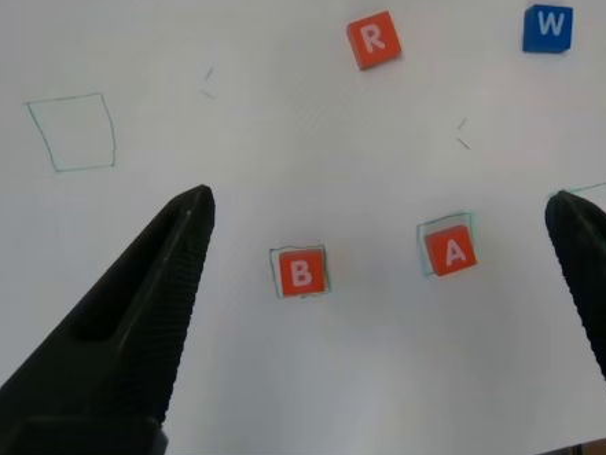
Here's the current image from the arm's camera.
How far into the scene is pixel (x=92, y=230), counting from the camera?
32.2 cm, roughly.

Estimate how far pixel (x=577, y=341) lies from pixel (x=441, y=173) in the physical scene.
17.6 cm

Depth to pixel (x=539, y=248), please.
32.8 cm.

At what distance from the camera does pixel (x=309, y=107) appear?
Somewhere near 31.6 cm.

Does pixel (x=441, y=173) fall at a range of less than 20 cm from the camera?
No

